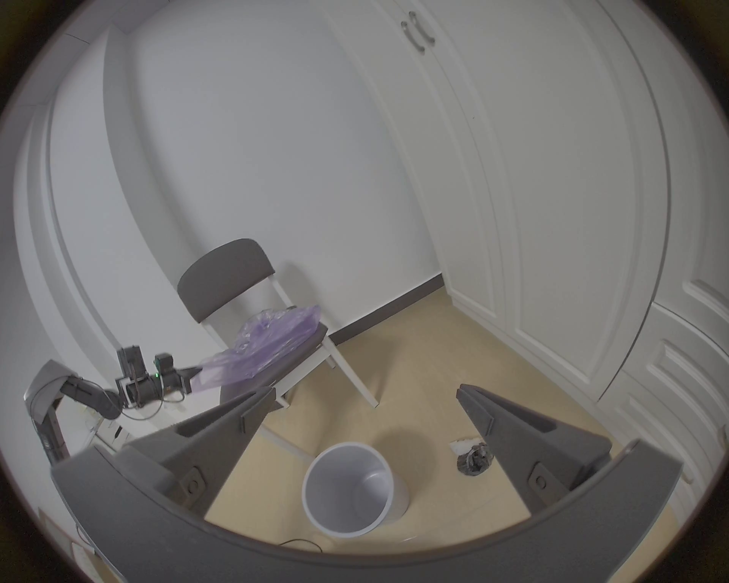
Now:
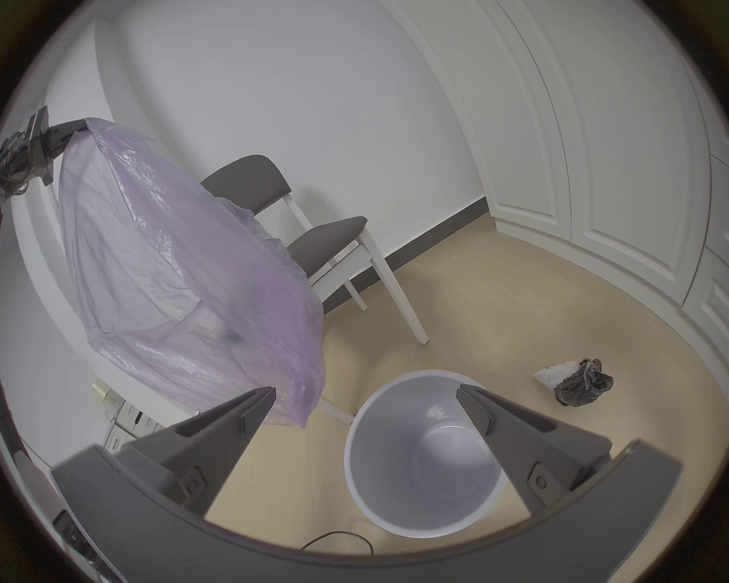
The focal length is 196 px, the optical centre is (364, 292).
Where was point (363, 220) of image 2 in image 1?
[324, 331]
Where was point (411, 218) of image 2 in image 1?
[377, 290]
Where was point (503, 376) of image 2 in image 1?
[427, 440]
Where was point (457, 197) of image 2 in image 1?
[421, 270]
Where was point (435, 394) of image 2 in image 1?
[364, 455]
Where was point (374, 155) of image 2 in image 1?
[349, 237]
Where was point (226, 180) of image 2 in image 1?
[220, 261]
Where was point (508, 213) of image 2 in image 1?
[460, 297]
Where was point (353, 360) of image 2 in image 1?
[319, 413]
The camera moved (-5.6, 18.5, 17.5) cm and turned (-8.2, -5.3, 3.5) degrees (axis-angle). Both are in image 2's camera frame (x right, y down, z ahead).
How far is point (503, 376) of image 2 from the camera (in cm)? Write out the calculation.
Match in image 1: (427, 440)
Lens distortion: too large to triangulate
Estimated depth ≈ 40.1 cm
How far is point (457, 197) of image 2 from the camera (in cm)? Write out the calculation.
Match in image 1: (421, 270)
Lens distortion: too large to triangulate
Estimated depth ≈ 90.9 cm
